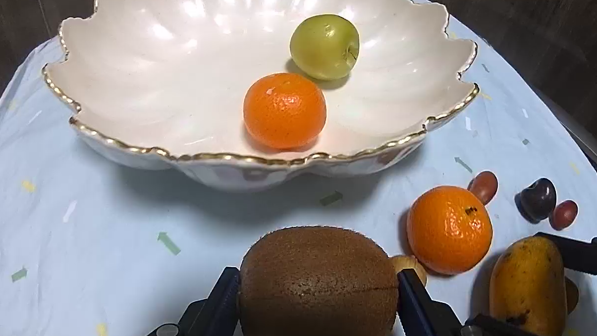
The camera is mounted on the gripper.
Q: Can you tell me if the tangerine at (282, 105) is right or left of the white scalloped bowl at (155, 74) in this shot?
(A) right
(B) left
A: A
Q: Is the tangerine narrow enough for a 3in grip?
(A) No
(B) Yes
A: B
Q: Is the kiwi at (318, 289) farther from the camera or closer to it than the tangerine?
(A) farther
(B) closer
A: B
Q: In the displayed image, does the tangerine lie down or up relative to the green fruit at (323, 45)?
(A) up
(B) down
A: B
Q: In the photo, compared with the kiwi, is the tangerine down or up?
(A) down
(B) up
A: B
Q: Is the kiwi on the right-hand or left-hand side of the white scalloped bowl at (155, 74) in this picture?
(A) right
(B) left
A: A
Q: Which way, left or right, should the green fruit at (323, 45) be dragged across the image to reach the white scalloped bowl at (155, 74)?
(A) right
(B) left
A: B
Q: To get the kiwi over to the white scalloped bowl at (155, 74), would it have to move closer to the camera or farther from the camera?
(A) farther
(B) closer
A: A
